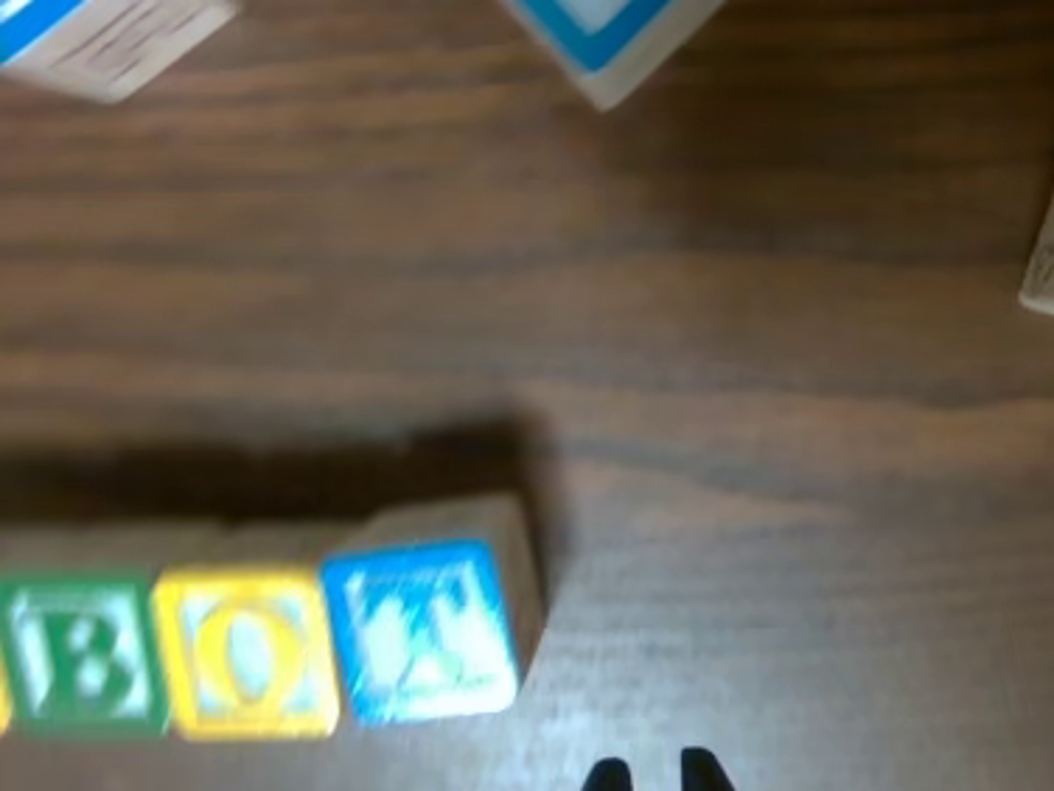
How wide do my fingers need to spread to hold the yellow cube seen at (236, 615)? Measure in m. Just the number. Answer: 0.030
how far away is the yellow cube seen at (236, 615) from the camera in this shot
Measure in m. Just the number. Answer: 0.155
